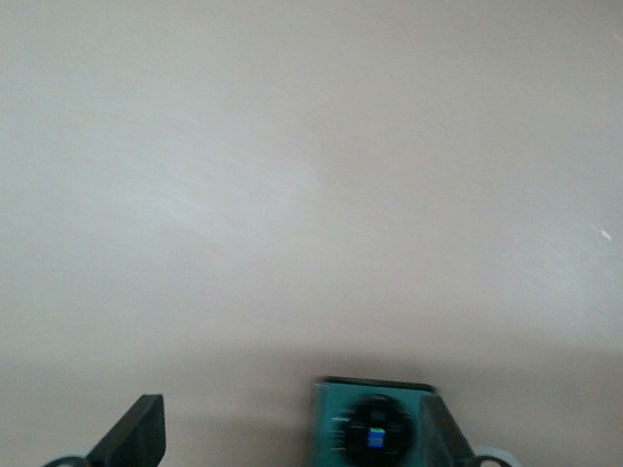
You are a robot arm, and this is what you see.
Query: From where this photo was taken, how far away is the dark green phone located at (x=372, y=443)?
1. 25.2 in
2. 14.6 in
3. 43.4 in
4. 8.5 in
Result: 4.
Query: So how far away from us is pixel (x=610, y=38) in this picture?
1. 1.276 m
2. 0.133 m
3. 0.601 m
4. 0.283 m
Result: 4.
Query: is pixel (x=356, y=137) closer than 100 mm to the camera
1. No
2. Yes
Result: 1.
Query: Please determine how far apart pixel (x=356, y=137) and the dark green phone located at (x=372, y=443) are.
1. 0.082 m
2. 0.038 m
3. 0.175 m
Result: 3.
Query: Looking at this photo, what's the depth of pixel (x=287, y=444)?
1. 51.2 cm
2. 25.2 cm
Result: 2.
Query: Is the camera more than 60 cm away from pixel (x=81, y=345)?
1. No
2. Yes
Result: 1.
